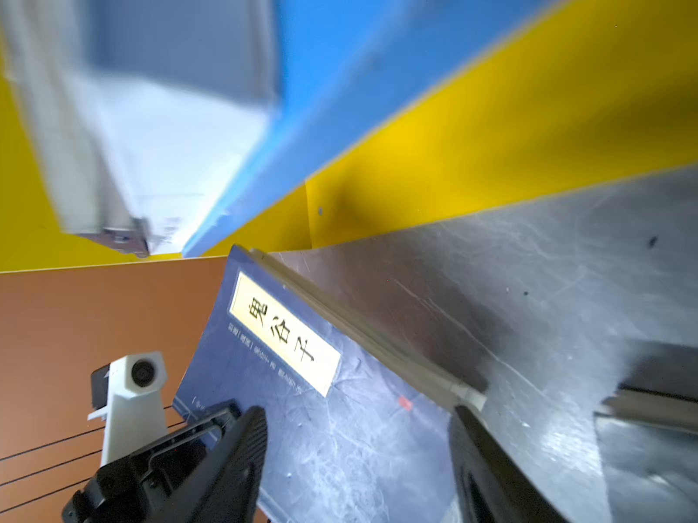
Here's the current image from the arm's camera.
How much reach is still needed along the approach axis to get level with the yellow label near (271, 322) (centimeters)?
9.3
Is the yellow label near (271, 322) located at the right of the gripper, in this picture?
no
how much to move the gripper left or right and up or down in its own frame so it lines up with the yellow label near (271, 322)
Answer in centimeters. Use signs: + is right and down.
(-5.4, 3.8)
